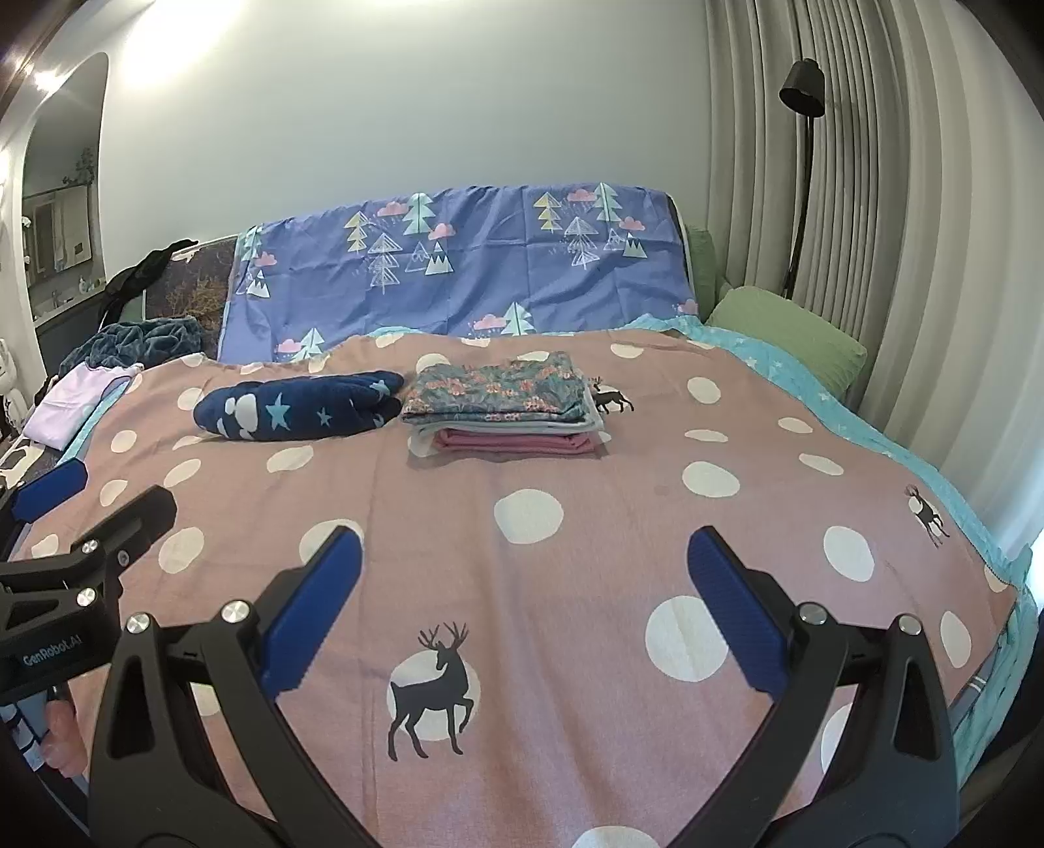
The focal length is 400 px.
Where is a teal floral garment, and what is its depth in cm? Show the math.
Location: (520, 390)
Endpoints: (412, 389), (585, 386)
Apparent size = √((585 - 412)² + (389 - 386)²) = 173 px
Real size ≈ 21.6 cm
Depth = focal length × real size / apparent size = 400 × 21.6 / 173 = 49.9 cm
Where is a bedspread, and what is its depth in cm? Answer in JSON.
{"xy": [607, 705], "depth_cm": 21.3}
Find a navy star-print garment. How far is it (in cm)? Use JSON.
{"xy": [342, 404], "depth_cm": 53.1}
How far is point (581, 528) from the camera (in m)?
0.354
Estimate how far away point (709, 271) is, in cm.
124.8
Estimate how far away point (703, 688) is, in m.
0.212
